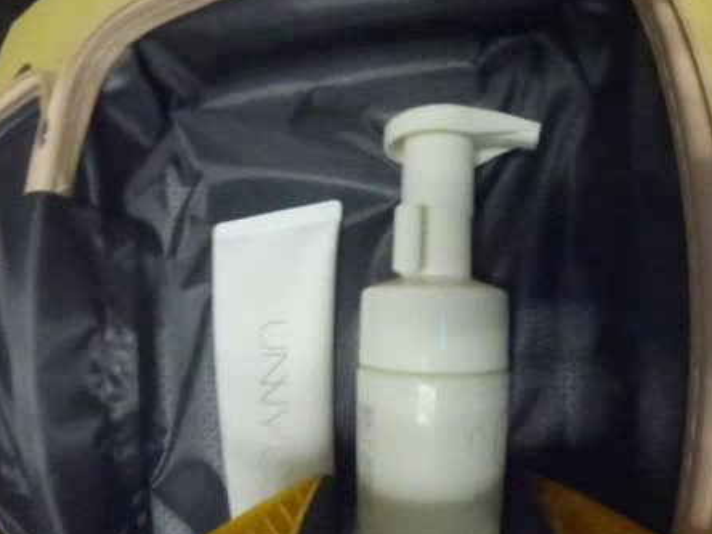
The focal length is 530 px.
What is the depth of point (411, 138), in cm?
13.0
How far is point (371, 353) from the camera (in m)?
0.13
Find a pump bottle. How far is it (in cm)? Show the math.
Pixel: (432, 436)
Opposite edges: (357, 374), (509, 389)
Apparent span = √((509 - 357)² + (389 - 374)²) = 153 px
Real span ≈ 3.7 cm
Depth = focal length · real span / apparent span = 530 · 3.7 / 153 = 12.8 cm
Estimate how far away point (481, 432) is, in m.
0.12
